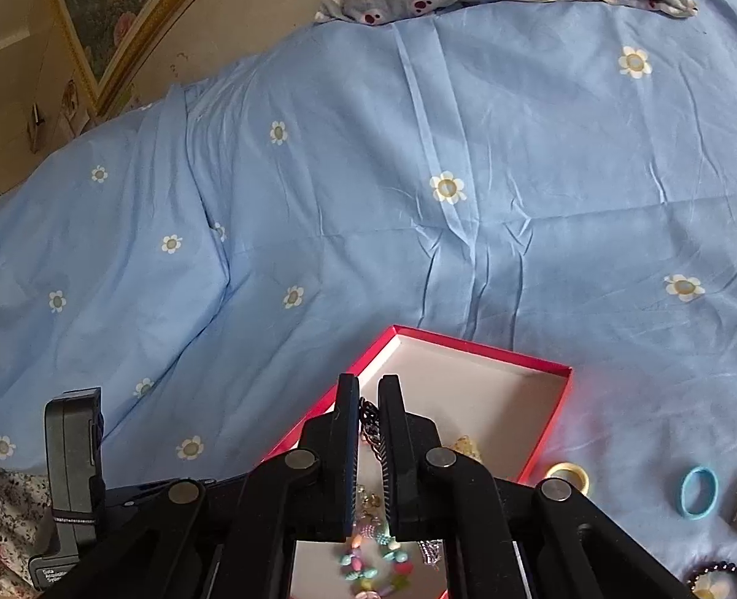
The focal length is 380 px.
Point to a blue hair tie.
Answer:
(698, 490)

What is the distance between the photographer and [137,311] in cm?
67.7

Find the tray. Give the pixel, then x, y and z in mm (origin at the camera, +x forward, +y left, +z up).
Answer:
[479, 348], at (360, -109, -48)

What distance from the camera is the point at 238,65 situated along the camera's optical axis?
0.778m

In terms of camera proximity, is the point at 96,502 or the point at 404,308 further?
the point at 404,308

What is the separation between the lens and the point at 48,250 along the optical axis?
1.966 ft

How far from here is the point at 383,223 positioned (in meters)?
0.555

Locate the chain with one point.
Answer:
(370,421)

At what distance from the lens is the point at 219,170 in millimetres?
741

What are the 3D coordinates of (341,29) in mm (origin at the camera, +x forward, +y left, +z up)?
(504, 43, 440)

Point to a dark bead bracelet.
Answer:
[723, 590]

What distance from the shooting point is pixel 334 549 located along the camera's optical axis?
0.862ft

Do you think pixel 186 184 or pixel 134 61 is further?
pixel 134 61

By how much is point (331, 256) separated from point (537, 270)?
0.332 metres

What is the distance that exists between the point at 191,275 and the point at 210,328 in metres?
0.126

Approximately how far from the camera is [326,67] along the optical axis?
51.6cm

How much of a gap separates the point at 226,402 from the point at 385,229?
1.143 ft

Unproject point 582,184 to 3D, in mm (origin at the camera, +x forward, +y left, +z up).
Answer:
(405, -270, 142)

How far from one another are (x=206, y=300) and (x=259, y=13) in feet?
2.331

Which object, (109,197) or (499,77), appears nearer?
(499,77)

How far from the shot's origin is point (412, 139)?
0.494 m
